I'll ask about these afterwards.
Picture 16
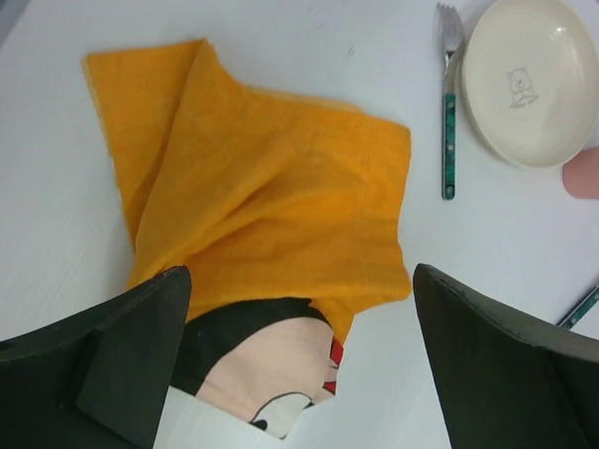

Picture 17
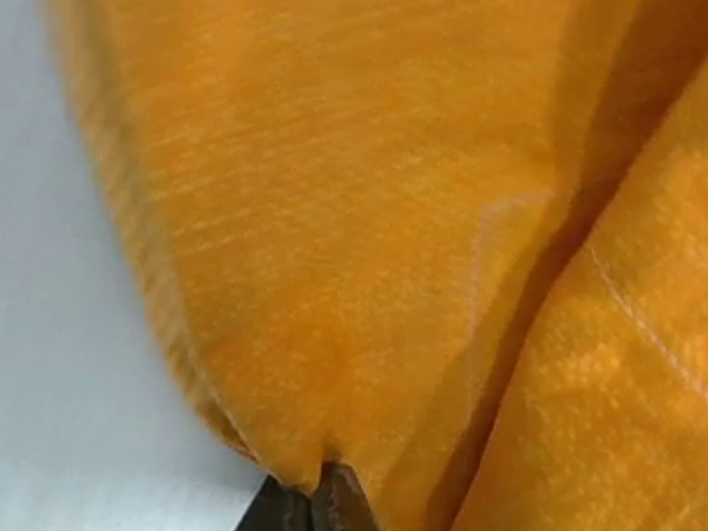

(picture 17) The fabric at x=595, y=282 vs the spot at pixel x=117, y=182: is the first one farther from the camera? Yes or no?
Yes
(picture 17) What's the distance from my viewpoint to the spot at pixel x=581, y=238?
0.149 m
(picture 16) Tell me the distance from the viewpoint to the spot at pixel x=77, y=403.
0.076 m
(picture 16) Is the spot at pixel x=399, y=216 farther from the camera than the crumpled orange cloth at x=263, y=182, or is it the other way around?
The spot at pixel x=399, y=216
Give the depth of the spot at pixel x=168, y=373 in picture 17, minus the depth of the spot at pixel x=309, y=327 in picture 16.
-0.215 m
